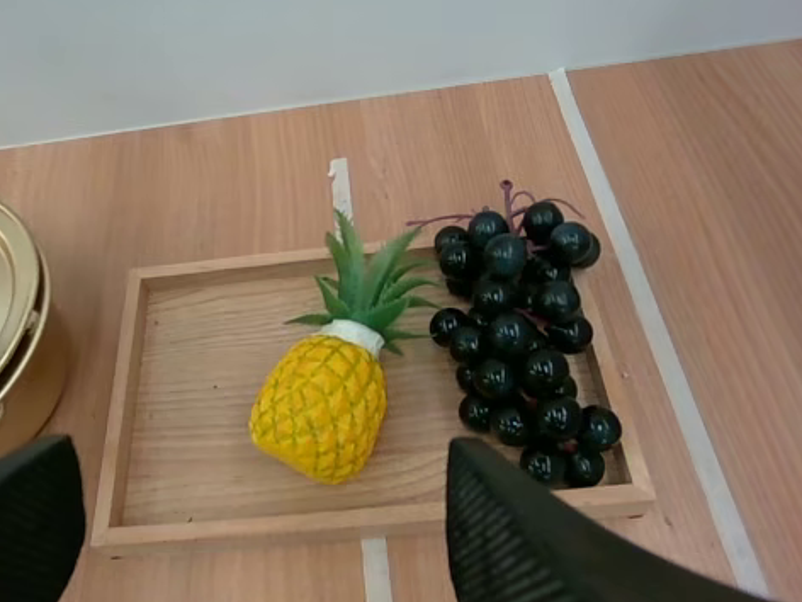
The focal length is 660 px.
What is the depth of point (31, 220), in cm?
46.3
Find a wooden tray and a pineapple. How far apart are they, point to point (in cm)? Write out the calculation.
Wooden tray: pixel (184, 480), depth ≈ 33.8 cm
Pineapple: pixel (320, 408), depth ≈ 29.0 cm
Difference across the image ≈ 8.5 cm
Depth difference = 33.8 - 29.0 = 4.8 cm
Total distance = √(difference across the image² + depth difference²) = √(8.5² + 4.8²) = 9.8 cm
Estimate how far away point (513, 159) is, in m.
0.440
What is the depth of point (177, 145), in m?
0.485
